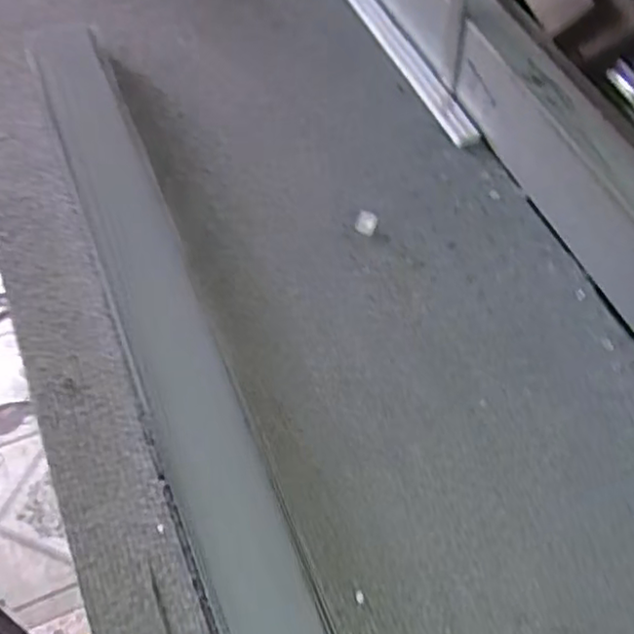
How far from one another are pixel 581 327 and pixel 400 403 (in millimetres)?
154

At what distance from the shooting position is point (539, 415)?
1.508 ft

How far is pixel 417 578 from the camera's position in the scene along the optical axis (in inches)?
15.79

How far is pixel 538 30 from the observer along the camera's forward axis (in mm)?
565

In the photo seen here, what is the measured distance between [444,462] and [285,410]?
11.1cm

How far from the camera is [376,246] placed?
534mm

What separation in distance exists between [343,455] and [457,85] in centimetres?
36.5

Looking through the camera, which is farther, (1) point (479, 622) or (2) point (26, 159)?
(2) point (26, 159)

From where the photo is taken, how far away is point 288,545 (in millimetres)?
407

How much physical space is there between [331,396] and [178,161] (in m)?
0.253

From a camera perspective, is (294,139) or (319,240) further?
(294,139)

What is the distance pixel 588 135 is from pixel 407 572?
347mm

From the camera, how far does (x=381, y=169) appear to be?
1.875ft

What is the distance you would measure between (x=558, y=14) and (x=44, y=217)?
455 millimetres

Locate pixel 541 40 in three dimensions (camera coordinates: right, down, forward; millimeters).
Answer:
(194, -238, 567)

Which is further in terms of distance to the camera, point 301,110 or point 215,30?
point 215,30

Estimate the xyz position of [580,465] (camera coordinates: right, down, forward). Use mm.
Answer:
(175, 98, 443)

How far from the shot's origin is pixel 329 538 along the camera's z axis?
41.3cm

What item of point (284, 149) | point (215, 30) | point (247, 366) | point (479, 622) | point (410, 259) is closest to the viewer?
point (479, 622)

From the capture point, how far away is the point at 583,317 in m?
0.505

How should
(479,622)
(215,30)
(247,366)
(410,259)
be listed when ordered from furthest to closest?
1. (215,30)
2. (410,259)
3. (247,366)
4. (479,622)

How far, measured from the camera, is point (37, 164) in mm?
567

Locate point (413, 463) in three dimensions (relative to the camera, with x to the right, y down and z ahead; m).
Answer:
(0.063, 0.097, 0.443)
